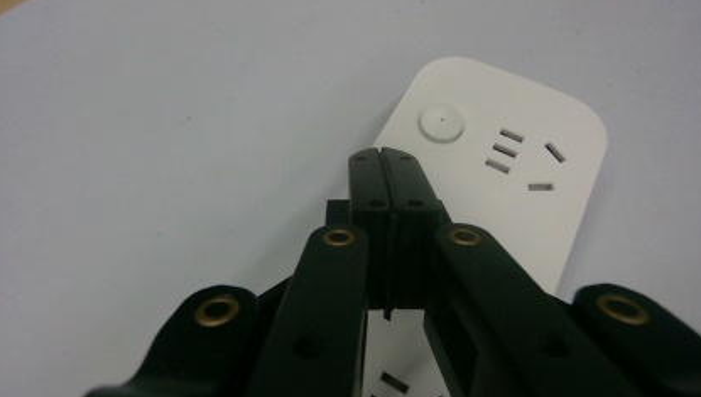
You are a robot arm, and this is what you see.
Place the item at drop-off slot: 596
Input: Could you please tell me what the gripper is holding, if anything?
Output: The gripper's jaws are closed and do not appear to be holding anything.
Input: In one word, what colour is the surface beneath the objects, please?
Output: Grey
Input: is the camera less than 90 millimeters away from the round switch button at <440, 124>
Output: No
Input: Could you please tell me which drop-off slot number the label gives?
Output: Slot 596
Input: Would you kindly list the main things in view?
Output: A white power strip and a black gripper
